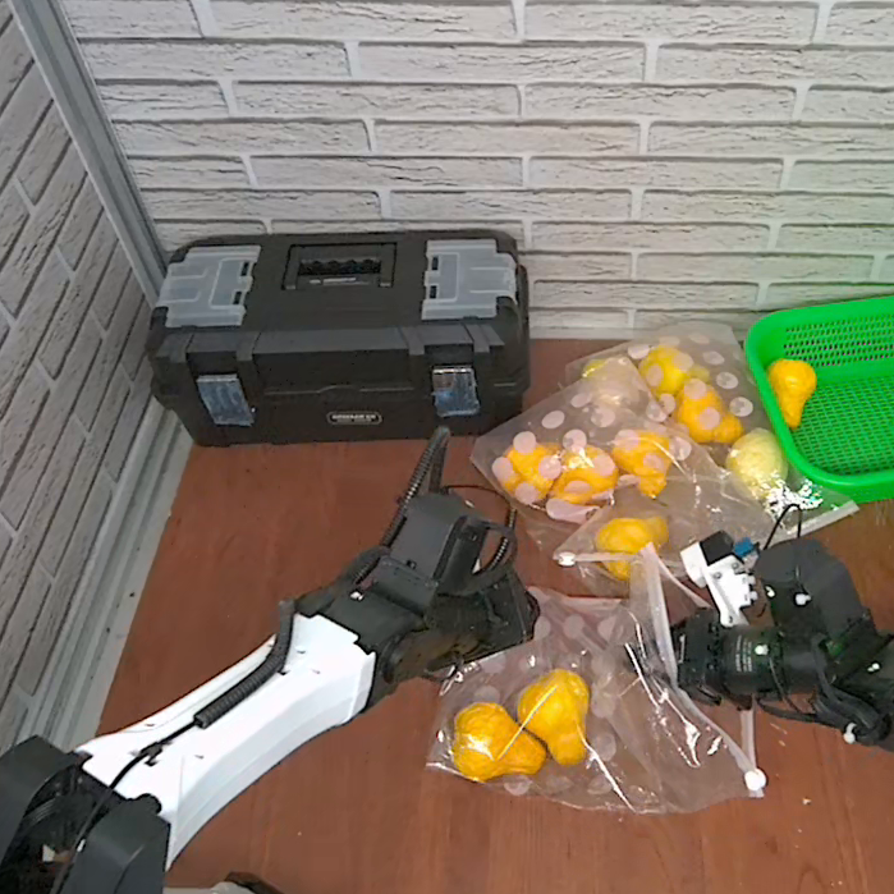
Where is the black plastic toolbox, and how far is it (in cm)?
(343, 335), 98.4 cm
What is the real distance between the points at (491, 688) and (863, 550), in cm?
43.6
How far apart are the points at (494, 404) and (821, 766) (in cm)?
50.7
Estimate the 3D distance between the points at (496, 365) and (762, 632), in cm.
41.5
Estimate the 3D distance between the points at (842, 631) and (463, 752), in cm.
36.0
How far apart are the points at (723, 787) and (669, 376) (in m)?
0.49
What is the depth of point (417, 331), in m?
0.99
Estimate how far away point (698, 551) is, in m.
0.84
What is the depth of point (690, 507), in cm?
104.1
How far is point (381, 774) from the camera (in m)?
0.87
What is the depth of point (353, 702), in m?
0.59
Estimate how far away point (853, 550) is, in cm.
102.8
